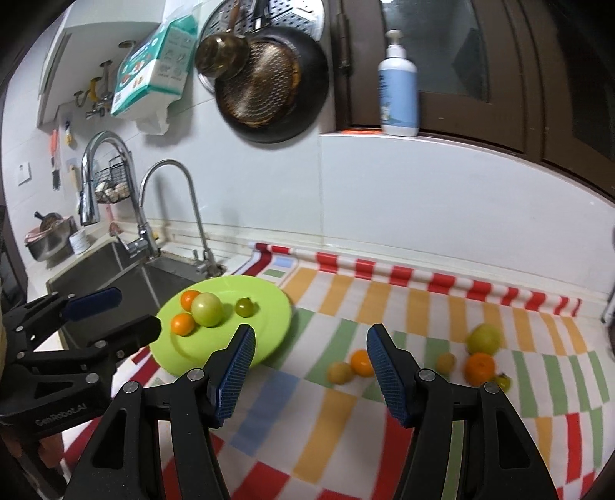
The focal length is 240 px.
The distance from the camera to the spot at (240, 172) is 0.44 m.
The spot at (270, 225) has a depth from the camera of 0.48 m.
From the look of it, the spot at (423, 378) is 0.07 m from the camera.
